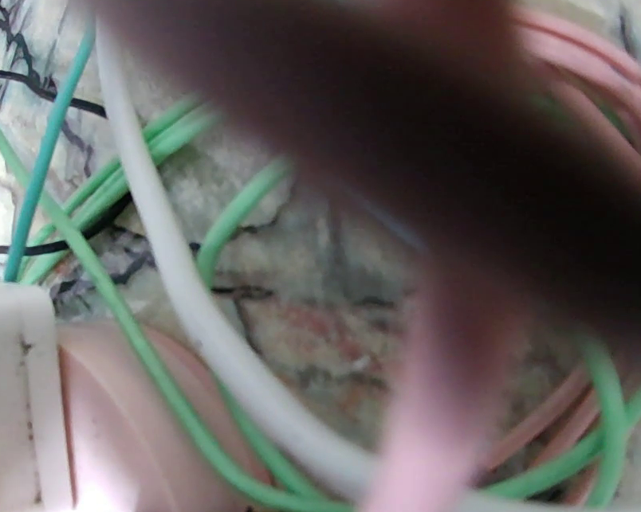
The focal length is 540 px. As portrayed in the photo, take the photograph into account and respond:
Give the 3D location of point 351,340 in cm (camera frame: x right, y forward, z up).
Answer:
(0.6, 9.7, -1.5)

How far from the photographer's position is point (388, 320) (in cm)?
9.3

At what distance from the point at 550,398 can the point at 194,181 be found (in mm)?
86

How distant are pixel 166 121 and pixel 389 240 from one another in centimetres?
6.1

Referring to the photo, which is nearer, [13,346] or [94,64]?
[13,346]

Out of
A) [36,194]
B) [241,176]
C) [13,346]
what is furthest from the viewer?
[36,194]

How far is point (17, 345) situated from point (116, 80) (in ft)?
0.230

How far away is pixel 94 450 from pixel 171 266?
0.131 ft

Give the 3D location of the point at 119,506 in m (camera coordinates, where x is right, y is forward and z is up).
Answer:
(-0.036, 0.089, -0.049)

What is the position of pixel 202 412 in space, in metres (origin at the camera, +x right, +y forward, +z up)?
(-0.022, 0.100, -0.031)

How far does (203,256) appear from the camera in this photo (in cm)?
11.3

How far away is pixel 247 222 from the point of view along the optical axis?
0.109 m

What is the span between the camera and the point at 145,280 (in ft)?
0.418

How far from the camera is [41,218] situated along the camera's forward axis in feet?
0.501

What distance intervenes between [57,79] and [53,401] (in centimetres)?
10.8

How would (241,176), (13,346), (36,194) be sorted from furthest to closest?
1. (36,194)
2. (241,176)
3. (13,346)

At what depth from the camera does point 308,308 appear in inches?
4.03

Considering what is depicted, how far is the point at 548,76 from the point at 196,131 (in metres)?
0.075

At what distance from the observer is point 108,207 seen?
0.432 ft

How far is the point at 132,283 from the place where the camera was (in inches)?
5.11

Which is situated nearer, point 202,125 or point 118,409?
point 118,409

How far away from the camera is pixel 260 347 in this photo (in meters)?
0.109

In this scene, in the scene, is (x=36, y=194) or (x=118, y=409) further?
(x=36, y=194)
